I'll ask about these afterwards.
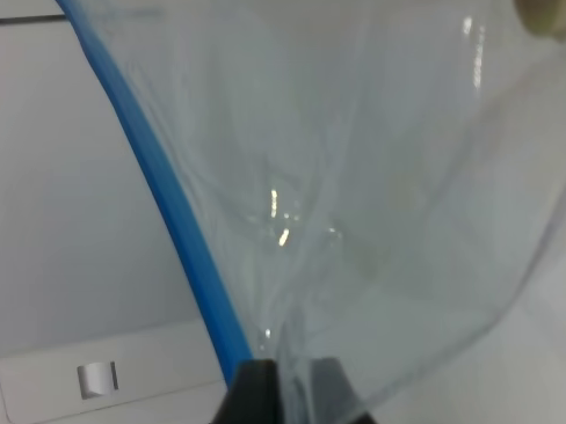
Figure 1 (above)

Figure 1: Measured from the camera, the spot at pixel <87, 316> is 740 millimeters away.
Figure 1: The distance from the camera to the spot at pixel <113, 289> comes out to 736 millimeters.
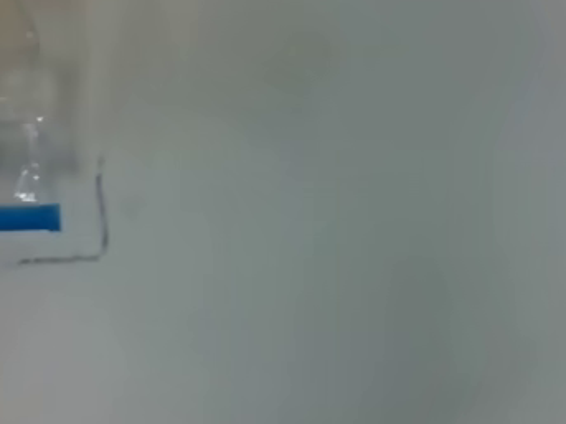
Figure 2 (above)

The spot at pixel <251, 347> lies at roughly 370 millimeters from the camera.
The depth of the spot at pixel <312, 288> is 372 millimeters.
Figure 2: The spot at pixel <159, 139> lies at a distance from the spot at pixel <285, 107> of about 52 millimeters.
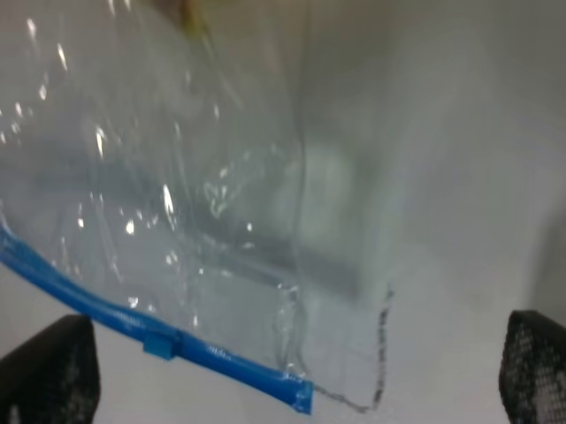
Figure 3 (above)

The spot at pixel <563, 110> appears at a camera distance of 117 millimeters.
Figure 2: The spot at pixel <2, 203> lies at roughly 403 millimeters from the camera.
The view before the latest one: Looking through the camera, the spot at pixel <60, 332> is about 384 millimeters away.
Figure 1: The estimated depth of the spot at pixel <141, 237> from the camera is 722 millimeters.
